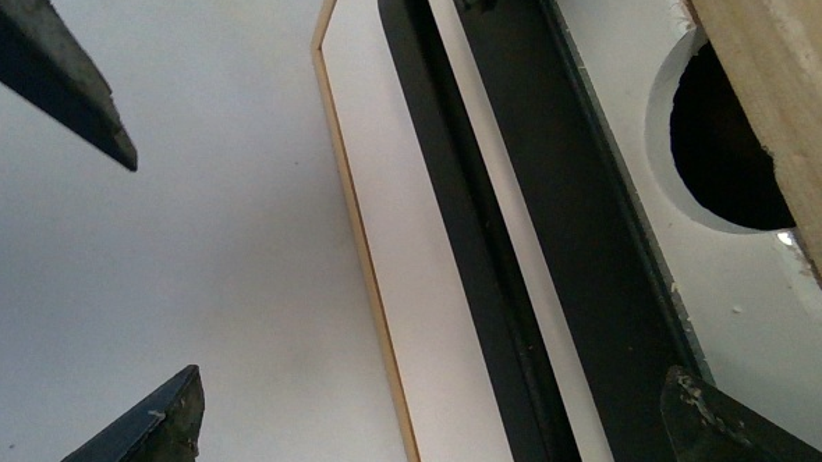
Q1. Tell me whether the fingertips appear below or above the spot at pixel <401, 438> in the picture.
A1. above

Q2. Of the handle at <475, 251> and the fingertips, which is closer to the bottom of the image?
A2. the fingertips

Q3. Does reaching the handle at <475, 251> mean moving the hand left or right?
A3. right

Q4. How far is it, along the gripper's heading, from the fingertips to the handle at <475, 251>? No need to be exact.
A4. 0.02 m

